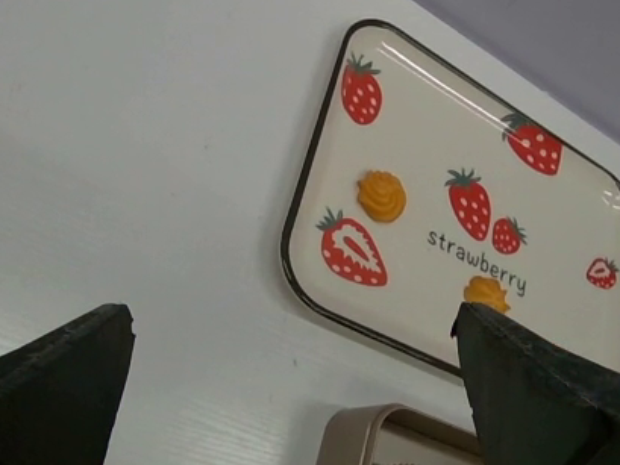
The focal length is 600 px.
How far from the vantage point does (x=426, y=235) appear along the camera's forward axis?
467mm

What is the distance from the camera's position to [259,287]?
15.28 inches

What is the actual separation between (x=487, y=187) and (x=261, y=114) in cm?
21.3

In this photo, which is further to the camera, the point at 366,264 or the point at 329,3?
the point at 329,3

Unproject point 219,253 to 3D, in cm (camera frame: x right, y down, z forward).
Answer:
(-5.8, 1.4, 38.2)

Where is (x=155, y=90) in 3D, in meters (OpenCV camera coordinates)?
(-0.102, -0.094, 0.396)

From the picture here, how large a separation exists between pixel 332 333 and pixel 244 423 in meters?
0.086

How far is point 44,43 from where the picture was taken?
14.57 inches

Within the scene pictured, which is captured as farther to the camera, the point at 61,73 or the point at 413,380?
the point at 413,380

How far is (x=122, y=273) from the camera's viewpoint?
34.9cm

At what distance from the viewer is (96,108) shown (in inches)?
14.68

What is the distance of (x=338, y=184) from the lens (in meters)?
0.441

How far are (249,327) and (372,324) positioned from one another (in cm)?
9.3

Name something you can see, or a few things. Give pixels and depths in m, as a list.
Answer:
- tray (411,127): 0.493 m

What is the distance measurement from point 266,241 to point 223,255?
3.2cm

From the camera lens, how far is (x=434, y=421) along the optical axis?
35.9 cm

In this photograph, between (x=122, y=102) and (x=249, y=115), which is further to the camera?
(x=249, y=115)

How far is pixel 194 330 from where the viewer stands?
359 millimetres
